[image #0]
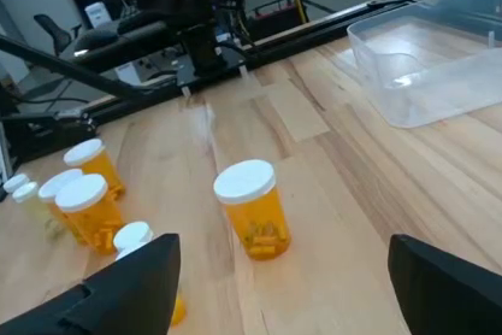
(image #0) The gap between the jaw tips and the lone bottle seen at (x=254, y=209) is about 165 millimeters.
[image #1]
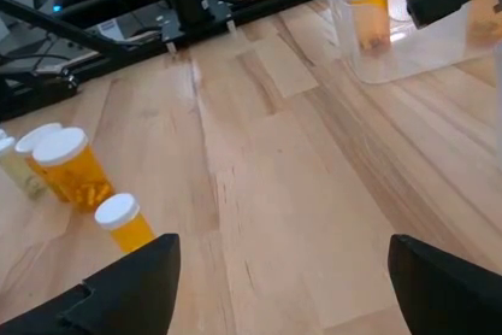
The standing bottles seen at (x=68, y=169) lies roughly 280 millimeters from the fingertips.
